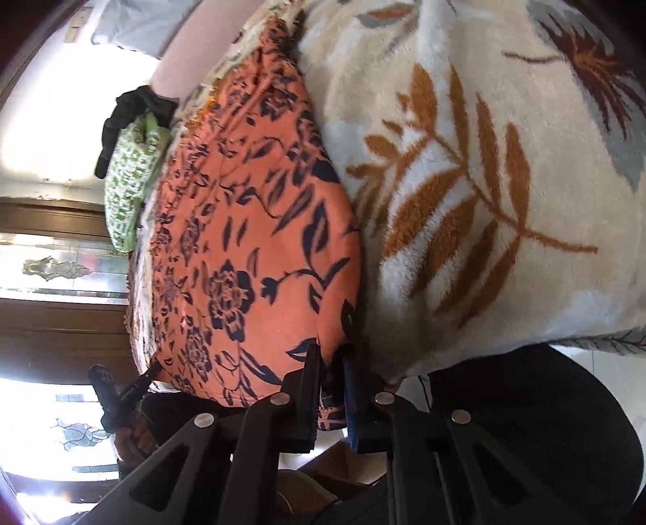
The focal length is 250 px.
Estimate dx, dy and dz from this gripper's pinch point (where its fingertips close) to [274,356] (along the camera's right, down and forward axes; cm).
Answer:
(-3.9, 1.5, 3.9)

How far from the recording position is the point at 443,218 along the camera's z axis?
0.295 feet

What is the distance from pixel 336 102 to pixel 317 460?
0.755m

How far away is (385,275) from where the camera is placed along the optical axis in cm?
10.8

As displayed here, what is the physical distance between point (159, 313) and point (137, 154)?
50.6 cm

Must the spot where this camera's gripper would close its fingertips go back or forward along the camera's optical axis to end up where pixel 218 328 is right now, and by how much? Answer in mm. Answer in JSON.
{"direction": "forward", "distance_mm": 83}

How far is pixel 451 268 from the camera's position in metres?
0.093

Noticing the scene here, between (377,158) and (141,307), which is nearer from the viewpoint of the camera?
(377,158)

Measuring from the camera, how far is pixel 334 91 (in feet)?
0.450

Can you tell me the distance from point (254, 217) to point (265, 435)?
0.156 m

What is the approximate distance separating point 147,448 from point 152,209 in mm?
635

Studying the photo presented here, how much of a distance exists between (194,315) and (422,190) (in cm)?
25.6

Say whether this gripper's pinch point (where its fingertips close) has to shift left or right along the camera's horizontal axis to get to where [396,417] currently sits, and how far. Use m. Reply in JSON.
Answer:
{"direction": "right", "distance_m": 0.019}

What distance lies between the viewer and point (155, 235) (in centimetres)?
42.2

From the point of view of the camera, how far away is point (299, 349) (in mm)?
150

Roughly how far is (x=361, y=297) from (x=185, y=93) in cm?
77.1

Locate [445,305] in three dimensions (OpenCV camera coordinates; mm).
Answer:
(50, 9, 98)

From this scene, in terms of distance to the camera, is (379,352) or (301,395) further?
(379,352)

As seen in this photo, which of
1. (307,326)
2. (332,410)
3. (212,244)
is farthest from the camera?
(212,244)

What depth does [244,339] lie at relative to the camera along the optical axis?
7.39 inches

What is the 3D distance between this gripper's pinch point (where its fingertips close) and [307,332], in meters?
0.021

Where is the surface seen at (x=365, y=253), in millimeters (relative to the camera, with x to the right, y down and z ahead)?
(18, -15, 120)

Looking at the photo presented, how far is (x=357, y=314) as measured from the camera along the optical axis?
0.400ft

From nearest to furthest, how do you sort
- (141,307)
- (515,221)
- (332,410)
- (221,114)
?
(515,221) → (332,410) → (221,114) → (141,307)

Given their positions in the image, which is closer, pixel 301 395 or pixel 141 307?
pixel 301 395

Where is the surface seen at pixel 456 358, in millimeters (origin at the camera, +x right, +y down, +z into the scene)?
(62, 36, 106)

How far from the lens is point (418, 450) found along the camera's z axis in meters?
0.051
